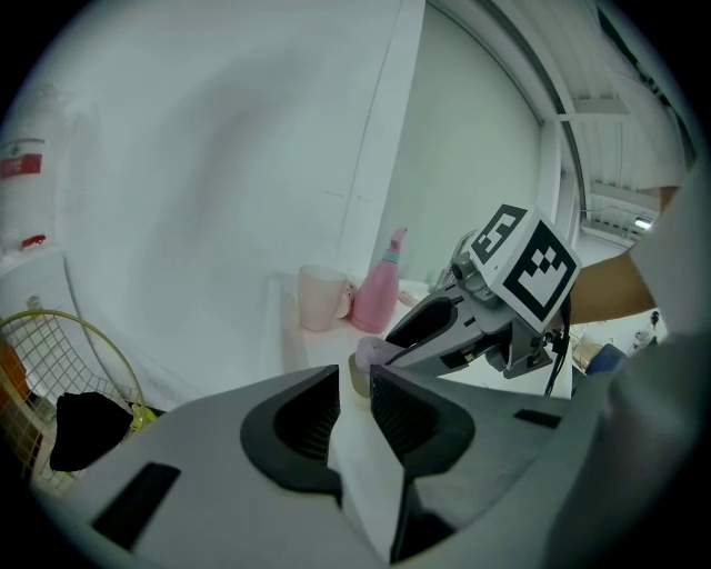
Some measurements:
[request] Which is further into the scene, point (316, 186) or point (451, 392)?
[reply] point (316, 186)
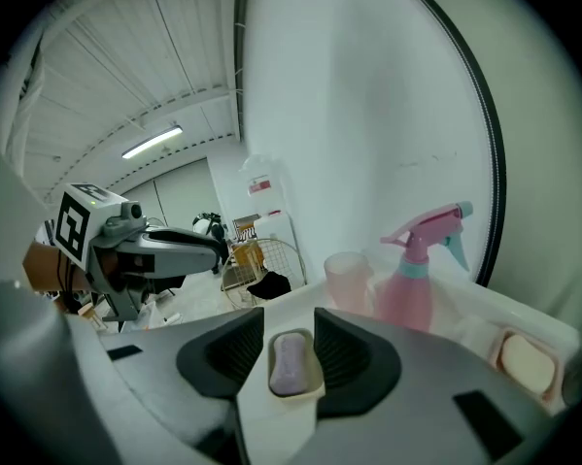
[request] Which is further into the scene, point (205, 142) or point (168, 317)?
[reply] point (205, 142)
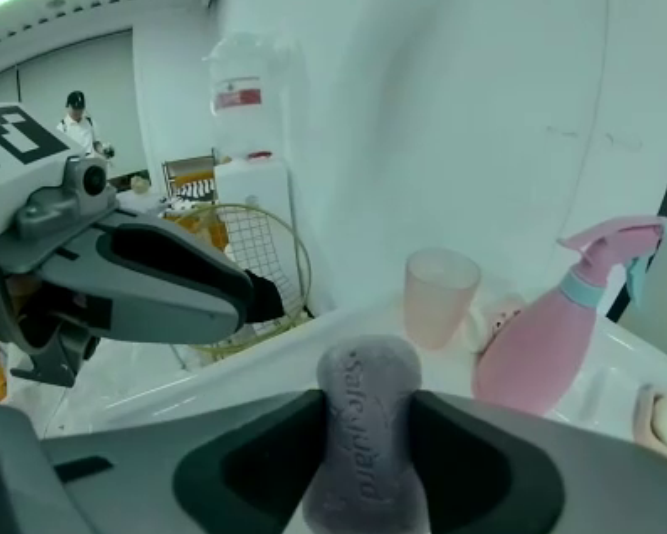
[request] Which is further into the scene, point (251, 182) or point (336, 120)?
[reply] point (251, 182)
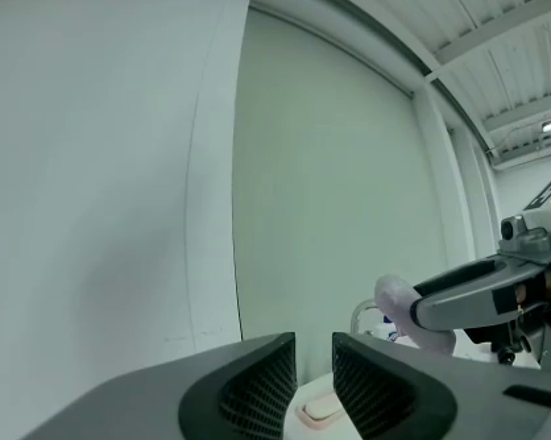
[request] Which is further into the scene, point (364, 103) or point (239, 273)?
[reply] point (364, 103)
